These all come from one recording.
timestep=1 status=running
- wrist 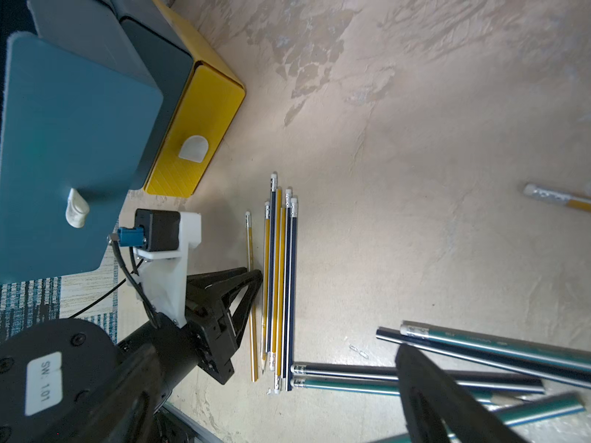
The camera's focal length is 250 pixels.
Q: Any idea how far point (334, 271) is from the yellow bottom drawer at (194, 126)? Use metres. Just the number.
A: 0.239
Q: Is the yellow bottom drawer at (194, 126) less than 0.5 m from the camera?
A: yes
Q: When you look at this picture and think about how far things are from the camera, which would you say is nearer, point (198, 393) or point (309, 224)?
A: point (309, 224)
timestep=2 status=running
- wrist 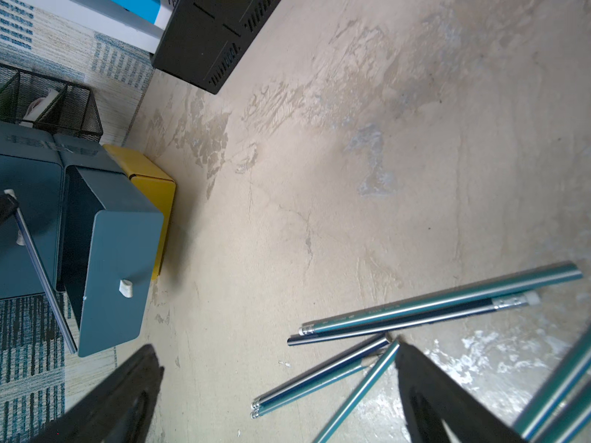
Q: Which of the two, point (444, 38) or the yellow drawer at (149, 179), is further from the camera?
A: yellow drawer at (149, 179)
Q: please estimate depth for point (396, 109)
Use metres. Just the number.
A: 0.196
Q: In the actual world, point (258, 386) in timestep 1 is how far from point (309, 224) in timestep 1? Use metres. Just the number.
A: 0.192
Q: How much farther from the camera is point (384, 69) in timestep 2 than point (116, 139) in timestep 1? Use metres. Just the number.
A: 0.048
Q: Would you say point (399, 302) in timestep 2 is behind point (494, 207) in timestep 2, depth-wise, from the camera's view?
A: yes
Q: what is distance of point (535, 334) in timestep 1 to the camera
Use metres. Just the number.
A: 0.162
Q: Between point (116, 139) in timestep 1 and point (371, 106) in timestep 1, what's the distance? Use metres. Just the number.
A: 0.204
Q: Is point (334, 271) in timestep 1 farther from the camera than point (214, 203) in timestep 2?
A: no
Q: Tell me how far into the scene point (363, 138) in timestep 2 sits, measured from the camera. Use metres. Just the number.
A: 0.211
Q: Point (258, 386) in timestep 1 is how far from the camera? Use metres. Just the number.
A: 0.294
